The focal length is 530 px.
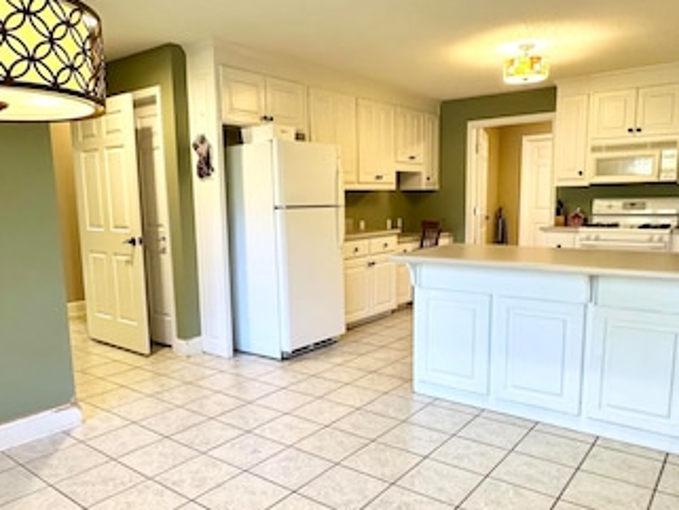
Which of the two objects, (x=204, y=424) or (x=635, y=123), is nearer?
(x=204, y=424)

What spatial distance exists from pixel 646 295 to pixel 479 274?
0.85 metres

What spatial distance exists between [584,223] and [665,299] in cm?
347

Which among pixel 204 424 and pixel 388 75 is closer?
pixel 204 424

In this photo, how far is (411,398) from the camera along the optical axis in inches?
134

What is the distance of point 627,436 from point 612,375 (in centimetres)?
33

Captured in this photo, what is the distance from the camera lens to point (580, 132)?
572 cm

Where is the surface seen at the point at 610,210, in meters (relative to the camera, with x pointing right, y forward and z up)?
(2.86, 5.78, 0.45)

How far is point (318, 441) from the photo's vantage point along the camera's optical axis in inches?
110

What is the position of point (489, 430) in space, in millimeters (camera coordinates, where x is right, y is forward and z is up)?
(822, 2912, -976)

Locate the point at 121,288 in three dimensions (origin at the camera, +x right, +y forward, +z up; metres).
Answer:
(-1.85, 4.45, -0.30)

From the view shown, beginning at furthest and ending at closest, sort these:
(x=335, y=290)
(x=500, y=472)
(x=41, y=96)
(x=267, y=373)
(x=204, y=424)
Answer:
(x=335, y=290) > (x=267, y=373) > (x=204, y=424) > (x=500, y=472) > (x=41, y=96)

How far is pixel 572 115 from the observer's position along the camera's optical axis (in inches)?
226

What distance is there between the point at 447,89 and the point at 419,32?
226 centimetres

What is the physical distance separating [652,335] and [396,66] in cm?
337

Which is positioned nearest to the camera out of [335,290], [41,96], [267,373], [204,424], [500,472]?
[41,96]

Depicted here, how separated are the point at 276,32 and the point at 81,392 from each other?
292 centimetres

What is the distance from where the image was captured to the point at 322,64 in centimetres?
503

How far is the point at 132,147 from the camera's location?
4.10 m

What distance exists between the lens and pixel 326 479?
2.40 meters

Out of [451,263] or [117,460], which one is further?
[451,263]

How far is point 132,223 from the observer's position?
4.22m

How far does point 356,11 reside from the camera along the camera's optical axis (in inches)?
142
